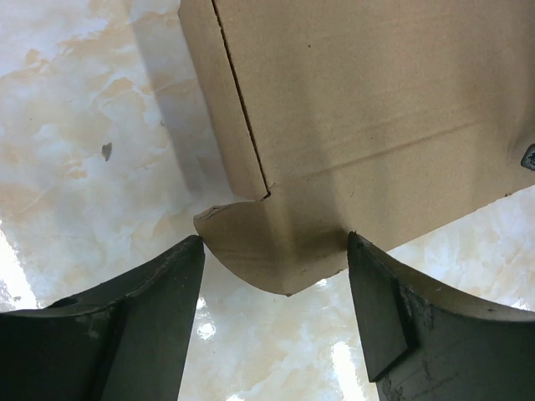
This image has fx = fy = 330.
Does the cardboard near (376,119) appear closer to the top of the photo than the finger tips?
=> Yes.
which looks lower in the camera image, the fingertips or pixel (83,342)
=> Pixel (83,342) is lower in the camera image.
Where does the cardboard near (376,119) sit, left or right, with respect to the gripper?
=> Right, no doubt.
